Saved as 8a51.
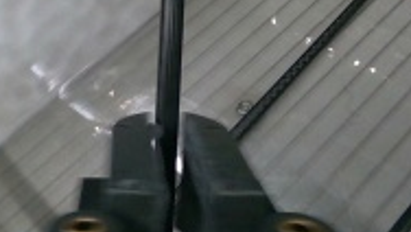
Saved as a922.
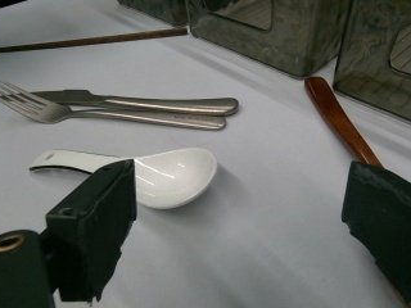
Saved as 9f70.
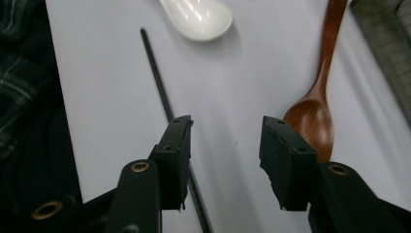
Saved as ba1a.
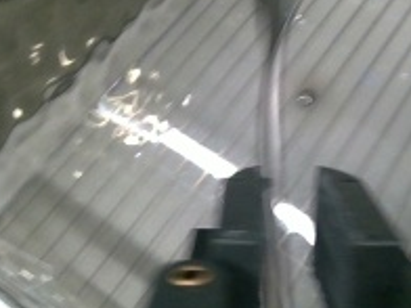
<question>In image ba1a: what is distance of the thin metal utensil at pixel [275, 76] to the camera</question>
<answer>0.203 meters</answer>
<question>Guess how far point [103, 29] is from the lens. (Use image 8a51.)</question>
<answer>0.229 meters</answer>
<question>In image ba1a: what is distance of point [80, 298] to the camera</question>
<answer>0.170 meters</answer>
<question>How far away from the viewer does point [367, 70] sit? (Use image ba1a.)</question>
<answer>0.200 meters</answer>
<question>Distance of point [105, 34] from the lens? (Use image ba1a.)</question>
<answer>0.208 meters</answer>
